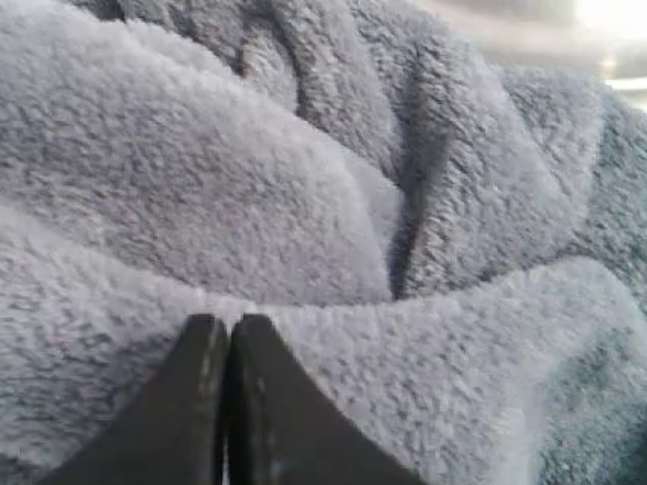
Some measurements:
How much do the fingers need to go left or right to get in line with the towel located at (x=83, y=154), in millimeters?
It comes to 29 millimeters to the left.

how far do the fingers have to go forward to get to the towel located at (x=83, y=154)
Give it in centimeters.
4.6 centimeters more.

